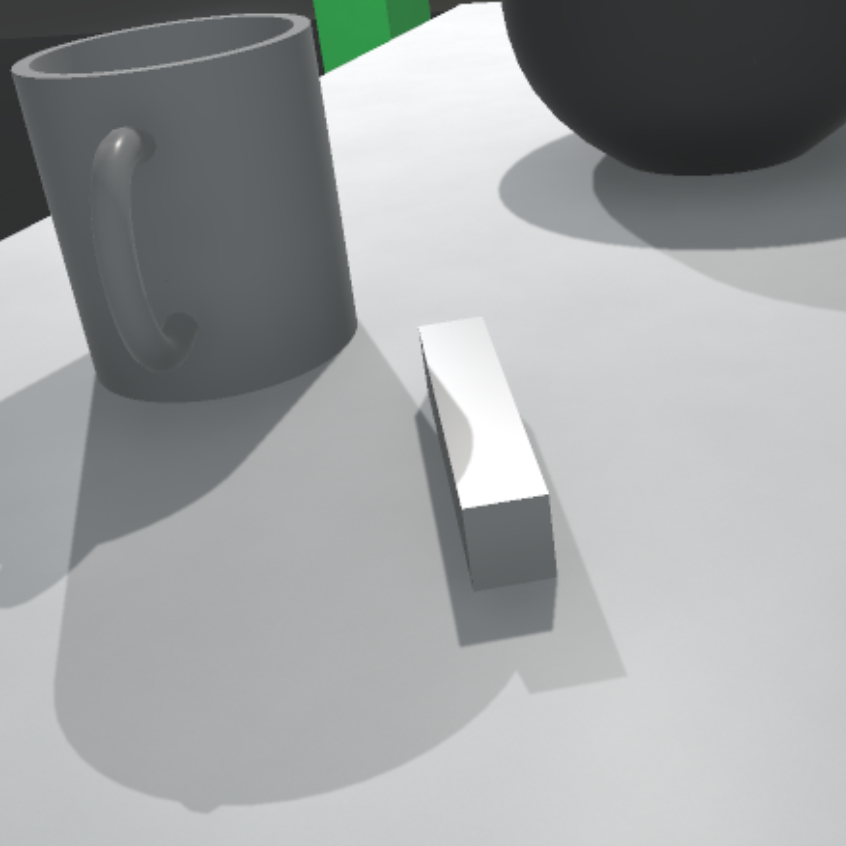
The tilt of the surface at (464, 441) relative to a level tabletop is 0°.
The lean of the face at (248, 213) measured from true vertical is 1°.
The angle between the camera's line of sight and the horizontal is 27°.
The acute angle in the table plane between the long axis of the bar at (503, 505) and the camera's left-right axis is 85°.
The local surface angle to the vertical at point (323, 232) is 1°.
